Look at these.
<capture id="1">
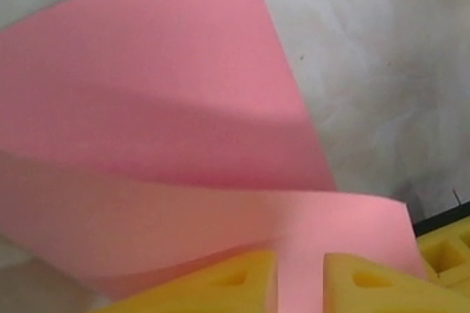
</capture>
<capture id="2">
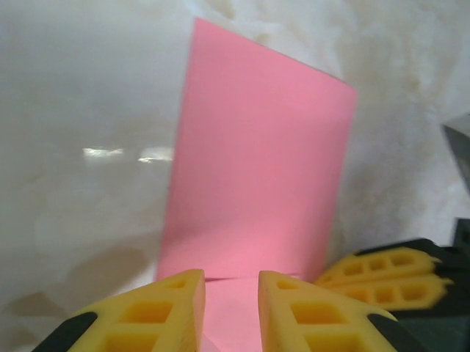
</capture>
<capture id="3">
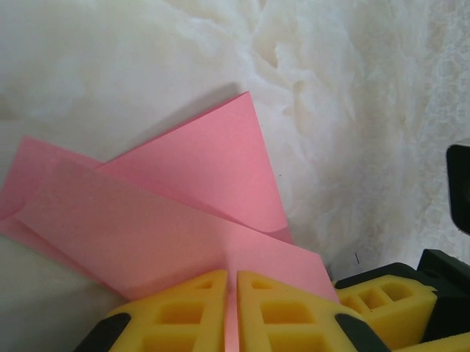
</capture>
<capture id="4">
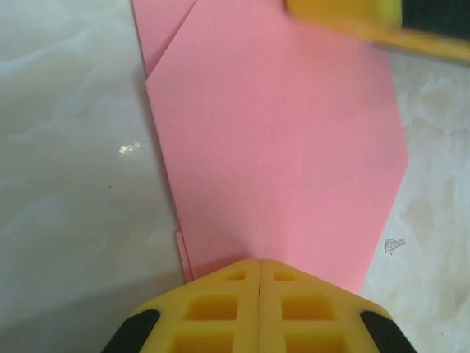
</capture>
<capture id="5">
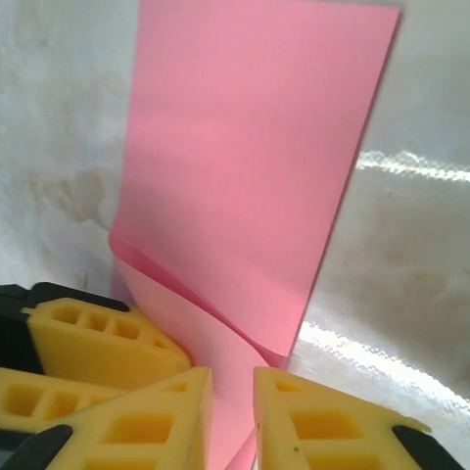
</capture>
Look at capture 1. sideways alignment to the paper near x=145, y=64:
Left: 3 cm
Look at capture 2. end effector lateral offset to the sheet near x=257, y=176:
Right: 1 cm
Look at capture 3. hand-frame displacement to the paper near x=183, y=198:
Left: 1 cm, up: 3 cm, forward: 0 cm
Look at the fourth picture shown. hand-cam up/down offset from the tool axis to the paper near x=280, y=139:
Up: 3 cm
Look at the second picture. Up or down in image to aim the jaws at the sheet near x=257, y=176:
Up
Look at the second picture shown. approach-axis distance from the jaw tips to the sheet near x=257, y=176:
4 cm
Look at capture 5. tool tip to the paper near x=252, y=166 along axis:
5 cm
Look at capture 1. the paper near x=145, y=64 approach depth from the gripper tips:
2 cm
